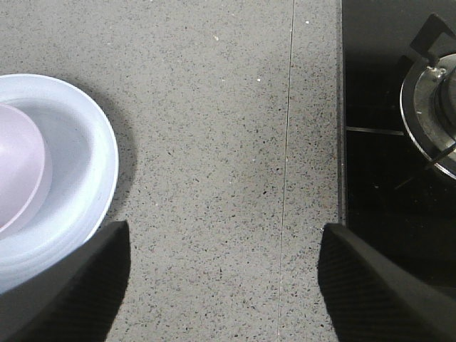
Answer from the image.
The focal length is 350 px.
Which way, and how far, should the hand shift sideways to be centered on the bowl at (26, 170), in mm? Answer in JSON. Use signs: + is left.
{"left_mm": 198}
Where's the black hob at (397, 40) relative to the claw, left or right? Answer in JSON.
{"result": "right"}
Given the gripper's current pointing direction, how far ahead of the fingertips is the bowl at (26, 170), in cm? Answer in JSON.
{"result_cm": 22.5}
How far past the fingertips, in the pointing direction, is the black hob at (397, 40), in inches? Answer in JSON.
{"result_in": 13.7}
